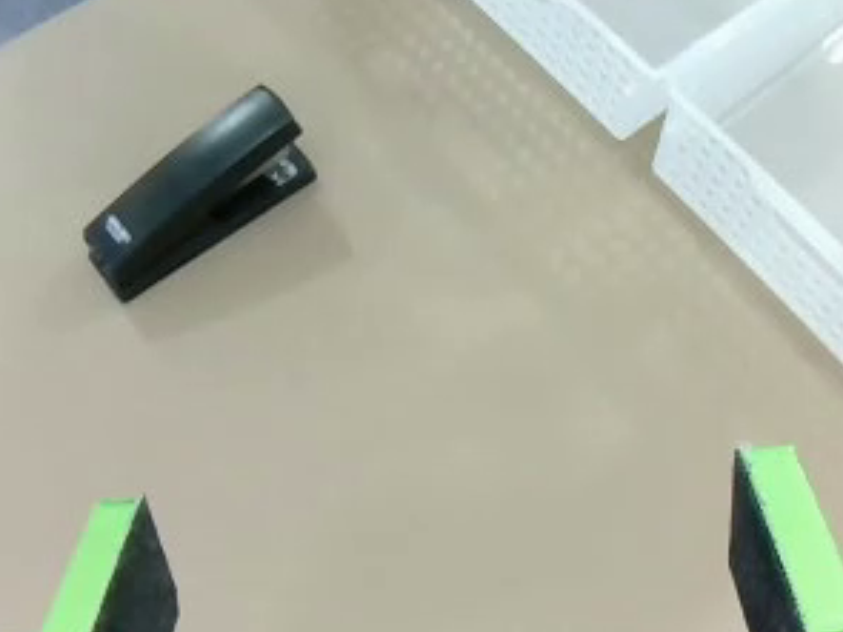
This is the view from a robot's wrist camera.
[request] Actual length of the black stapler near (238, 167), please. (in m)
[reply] Roughly 0.115 metres.
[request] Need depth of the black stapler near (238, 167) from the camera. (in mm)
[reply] Roughly 478 millimetres.
